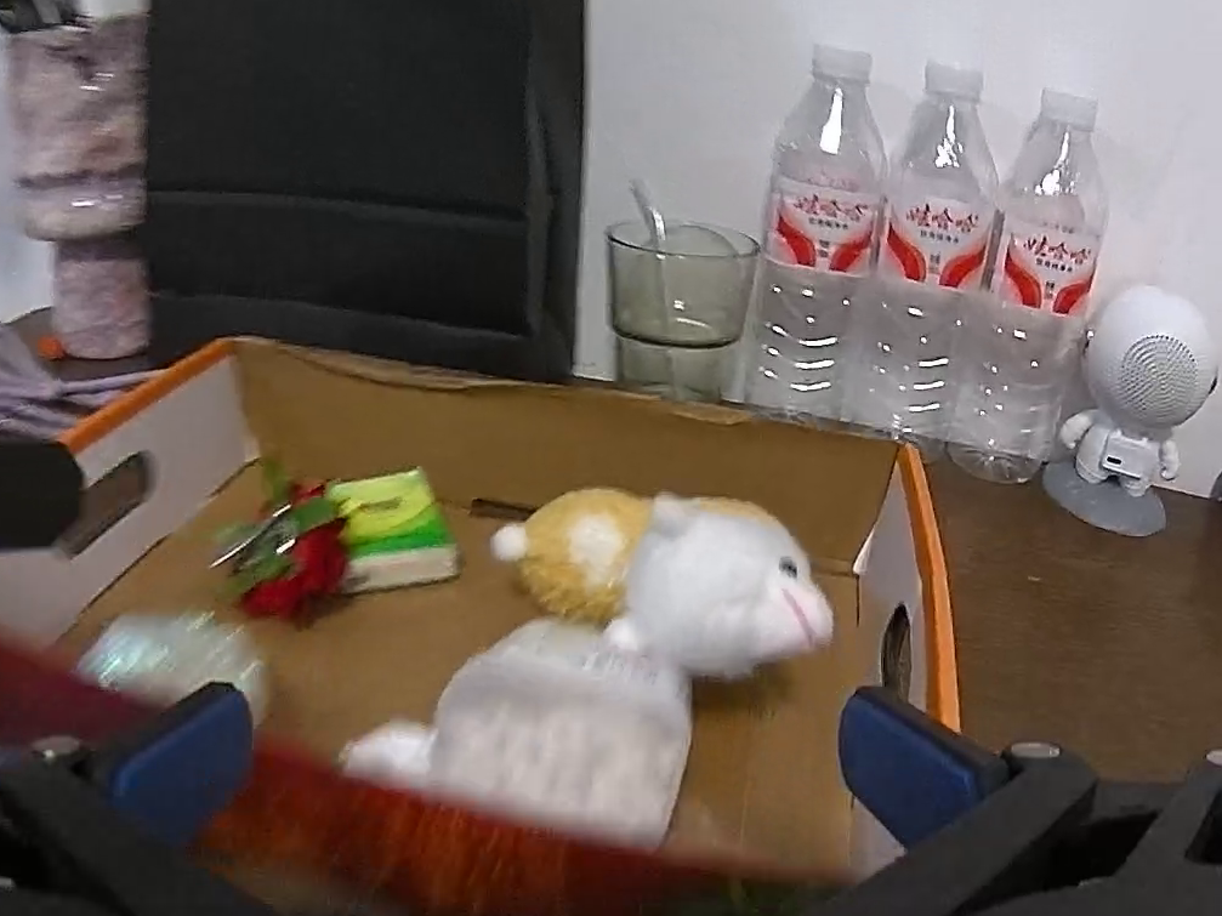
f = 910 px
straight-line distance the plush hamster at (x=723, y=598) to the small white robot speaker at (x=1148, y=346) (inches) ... 13
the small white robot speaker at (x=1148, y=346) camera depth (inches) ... 16
